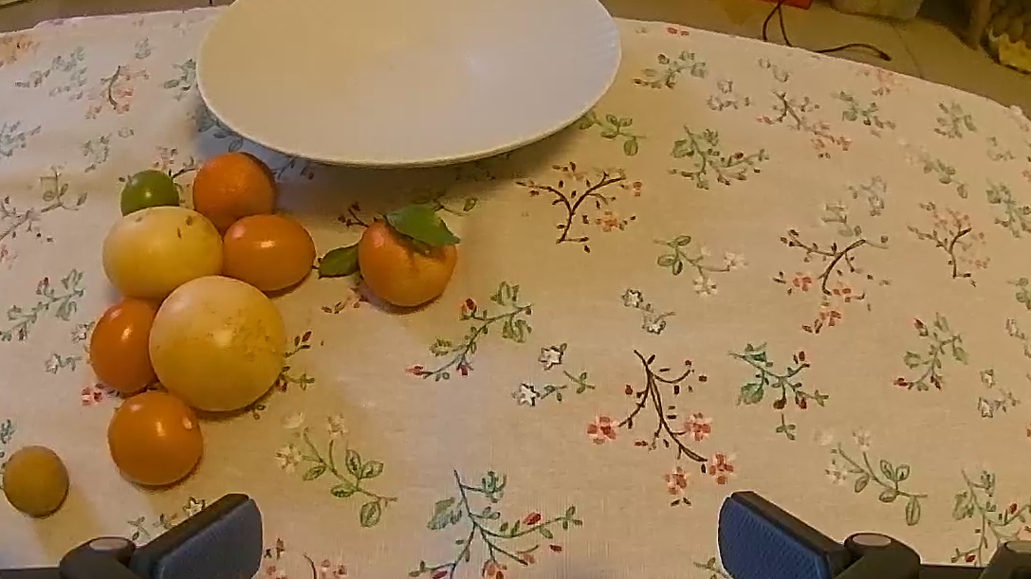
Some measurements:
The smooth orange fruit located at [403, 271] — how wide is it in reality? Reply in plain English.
1.0 in, roughly.
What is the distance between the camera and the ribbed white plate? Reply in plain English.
That's 14.7 in.
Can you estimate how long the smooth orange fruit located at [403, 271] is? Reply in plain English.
Roughly 1.5 in at its longest.
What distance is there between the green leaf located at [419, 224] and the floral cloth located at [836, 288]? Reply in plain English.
Roughly 7.2 in.
